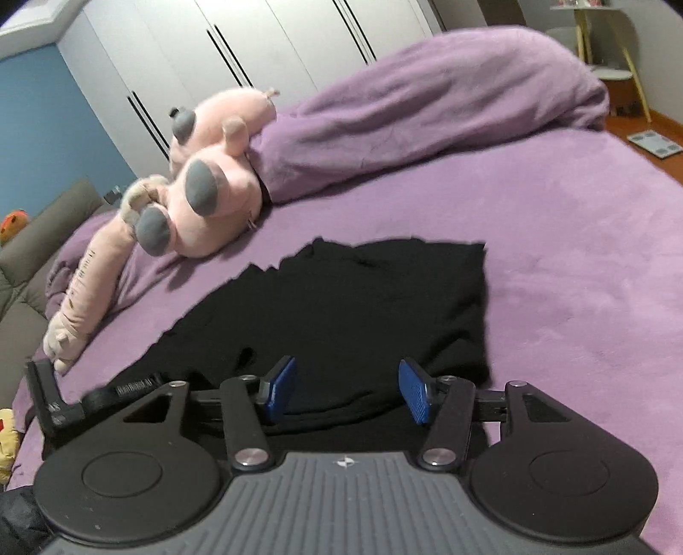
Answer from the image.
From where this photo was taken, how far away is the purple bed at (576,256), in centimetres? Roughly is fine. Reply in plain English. Roughly 22cm.
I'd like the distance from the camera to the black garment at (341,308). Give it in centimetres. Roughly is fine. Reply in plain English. That's 31cm.
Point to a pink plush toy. (213,188)
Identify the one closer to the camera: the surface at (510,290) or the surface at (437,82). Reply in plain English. The surface at (510,290) is closer.
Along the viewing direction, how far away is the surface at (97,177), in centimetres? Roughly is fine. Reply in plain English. I'd estimate 172cm.
